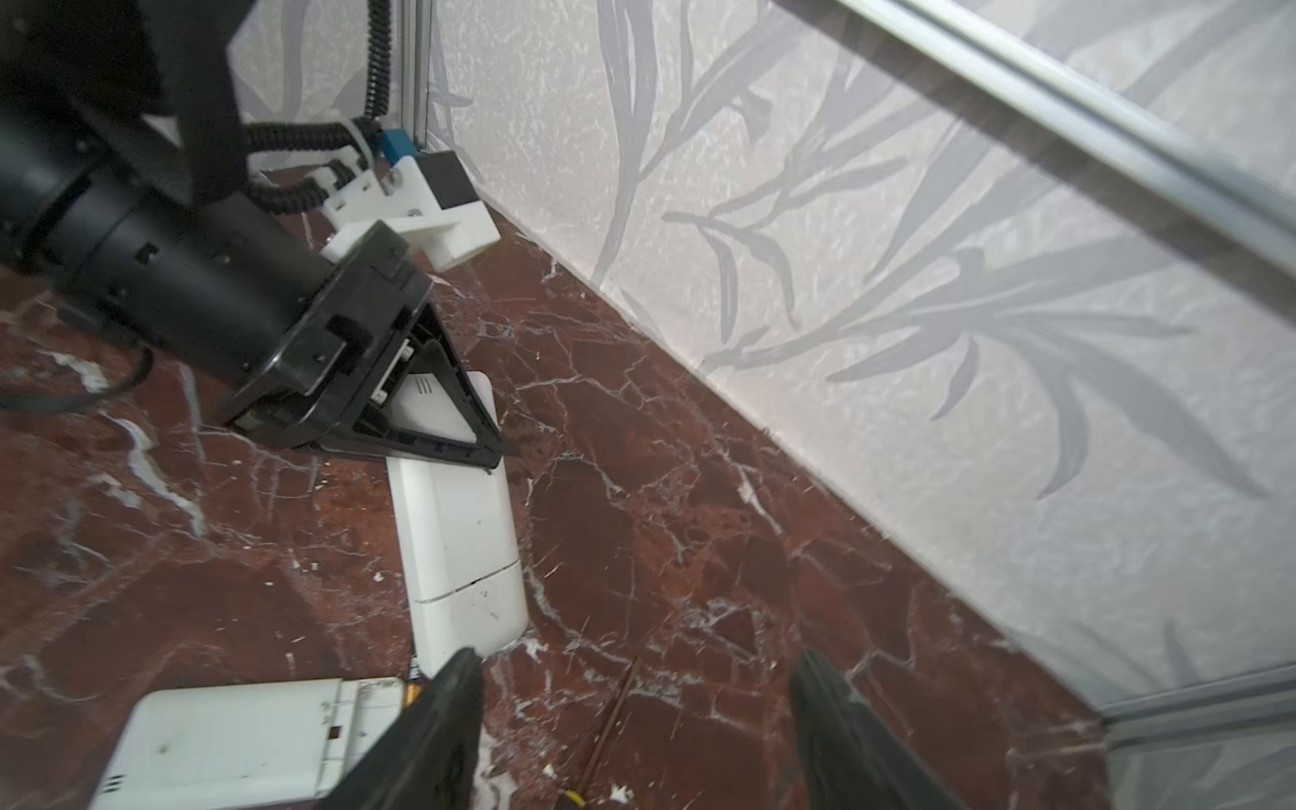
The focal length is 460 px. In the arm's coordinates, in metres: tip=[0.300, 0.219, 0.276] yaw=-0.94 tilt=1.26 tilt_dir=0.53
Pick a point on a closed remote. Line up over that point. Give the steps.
Closed remote: pixel (460, 554)
Spot straight below the gripper: below the image
Error right in the image ≈ -0.044 m
Error up in the image ≈ 0.073 m
Image right, in the arm's axes = (cos(yaw), sin(yaw)) = (cos(-0.94), sin(-0.94)) = (0.590, -0.808)
Image up, in the arm's axes = (-sin(yaw), cos(yaw)) = (0.808, 0.590)
Move = error right × image right + error up × image up = -0.044 × (0.590, -0.808) + 0.073 × (0.808, 0.590) = (0.033, 0.079) m
New position = tip + move = (0.300, 0.219) + (0.033, 0.079) = (0.333, 0.298) m
Length of the move = √(0.033² + 0.079²) = 0.086 m
Already lined up (within 0.02 m)? 0.086 ≥ 0.02, so no
